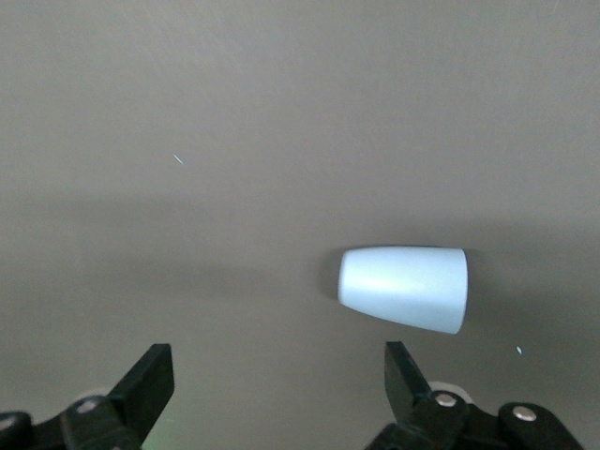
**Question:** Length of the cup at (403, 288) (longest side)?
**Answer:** approximately 11.2 centimeters

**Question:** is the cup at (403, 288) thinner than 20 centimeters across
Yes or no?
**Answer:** yes

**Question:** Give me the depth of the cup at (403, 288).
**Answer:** approximately 32.2 centimeters

